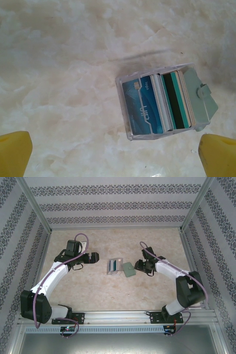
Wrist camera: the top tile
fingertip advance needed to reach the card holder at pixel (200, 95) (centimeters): 22
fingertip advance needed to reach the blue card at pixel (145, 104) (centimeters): 14
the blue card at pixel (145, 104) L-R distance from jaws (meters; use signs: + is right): 0.04
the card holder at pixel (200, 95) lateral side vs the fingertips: right
